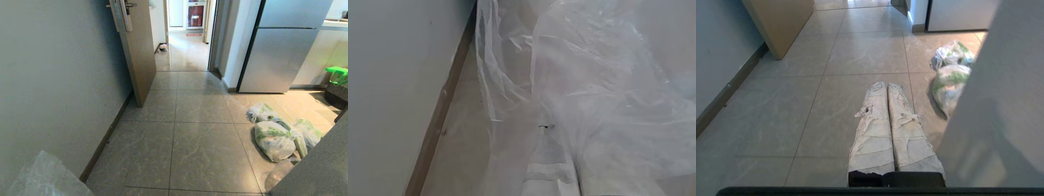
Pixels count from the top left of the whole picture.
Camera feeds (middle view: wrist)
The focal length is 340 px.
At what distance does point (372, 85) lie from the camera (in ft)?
2.364

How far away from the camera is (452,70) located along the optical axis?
4.132 ft

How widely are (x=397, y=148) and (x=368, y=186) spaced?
0.145 m

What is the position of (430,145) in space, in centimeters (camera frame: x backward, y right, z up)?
(-101.4, -27.0, -14.3)

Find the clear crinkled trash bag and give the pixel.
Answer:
[611,64]

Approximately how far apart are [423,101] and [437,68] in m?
0.163

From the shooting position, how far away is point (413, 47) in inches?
36.97

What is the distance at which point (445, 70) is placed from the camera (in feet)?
3.928

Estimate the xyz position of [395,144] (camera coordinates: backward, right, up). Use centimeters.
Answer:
(-81.7, -30.0, -11.2)

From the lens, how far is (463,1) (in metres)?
1.440

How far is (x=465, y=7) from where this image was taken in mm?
1458

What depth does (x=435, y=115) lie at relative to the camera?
107.6 centimetres

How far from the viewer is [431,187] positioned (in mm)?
950

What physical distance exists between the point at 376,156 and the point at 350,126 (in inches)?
4.60

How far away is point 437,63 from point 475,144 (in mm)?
289
